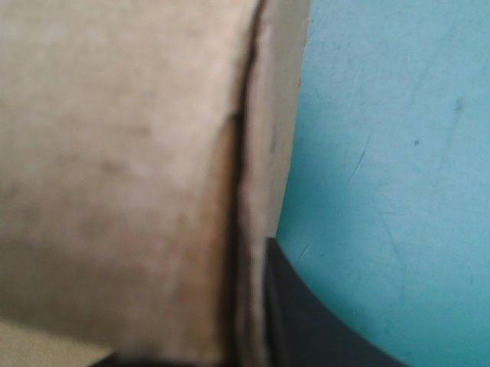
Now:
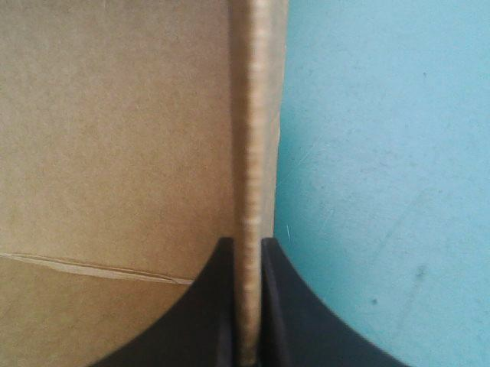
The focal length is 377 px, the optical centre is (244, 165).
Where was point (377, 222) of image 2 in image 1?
[409, 65]
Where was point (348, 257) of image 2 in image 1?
[385, 106]
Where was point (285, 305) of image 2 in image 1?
on the gripper
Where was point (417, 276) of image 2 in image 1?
[455, 109]
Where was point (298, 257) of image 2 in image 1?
[334, 117]
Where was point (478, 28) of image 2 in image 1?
out of view
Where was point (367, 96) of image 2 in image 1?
out of view
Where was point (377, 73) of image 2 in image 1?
out of view
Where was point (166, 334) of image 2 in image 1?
on the gripper
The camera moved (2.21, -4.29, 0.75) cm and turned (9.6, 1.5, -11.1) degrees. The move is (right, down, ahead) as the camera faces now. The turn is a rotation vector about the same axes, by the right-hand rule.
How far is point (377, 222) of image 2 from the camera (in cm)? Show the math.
Match in image 1: (409, 65)
Lens distortion: small
Without the rotation = (409, 65) rotated by (-9.6, -1.5, 11.1) degrees = (403, 162)
Disparity in y = 162 - 222 = -60 px
Pixels from centre = 162 - 165 = -3 px
Depth = (focal length * move down - pixels from centre * move ahead) / disparity = (377 * (-4.29) - (-3) * 0.75) / (-60) = (-1617.33 - (-2.25)) / (-60) = -1615.08 / (-60) = 26.9 cm
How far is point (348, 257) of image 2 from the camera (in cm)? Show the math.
Match in image 1: (385, 106)
Lens distortion: small
Without the rotation = (385, 106) rotated by (-9.6, -1.5, 11.1) degrees = (376, 196)
Disparity in y = 196 - 257 = -61 px
Pixels from centre = 196 - 165 = 31 px
Depth = (focal length * move down - pixels from centre * move ahead) / disparity = (377 * (-4.29) - 31 * 0.75) / (-61) = (-1617.33 - 23.25) / (-61) = -1640.58 / (-61) = 26.9 cm
